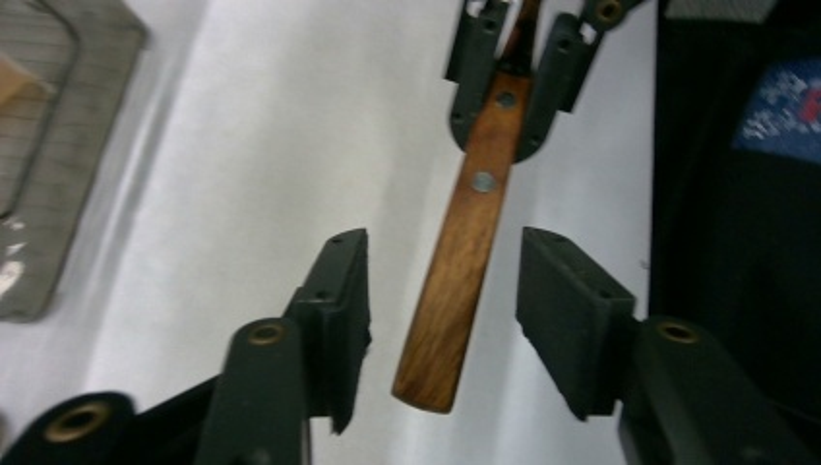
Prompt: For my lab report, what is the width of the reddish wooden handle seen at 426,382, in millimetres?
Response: 13

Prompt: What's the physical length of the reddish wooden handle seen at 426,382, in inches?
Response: 3.8

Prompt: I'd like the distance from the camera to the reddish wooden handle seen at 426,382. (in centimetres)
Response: 10.4

